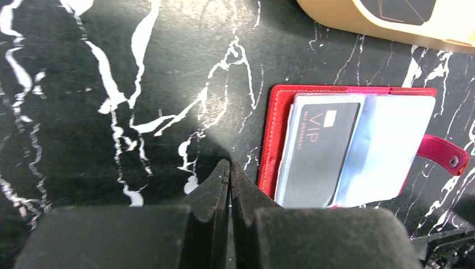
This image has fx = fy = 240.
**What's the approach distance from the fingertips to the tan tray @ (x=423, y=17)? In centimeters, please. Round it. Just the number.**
5

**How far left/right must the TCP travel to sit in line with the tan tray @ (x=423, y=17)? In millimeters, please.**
104 to the right

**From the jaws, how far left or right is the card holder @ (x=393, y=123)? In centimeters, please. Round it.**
12 to the right

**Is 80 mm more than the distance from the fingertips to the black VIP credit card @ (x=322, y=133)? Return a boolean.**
true

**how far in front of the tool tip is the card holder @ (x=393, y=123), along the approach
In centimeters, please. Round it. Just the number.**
4

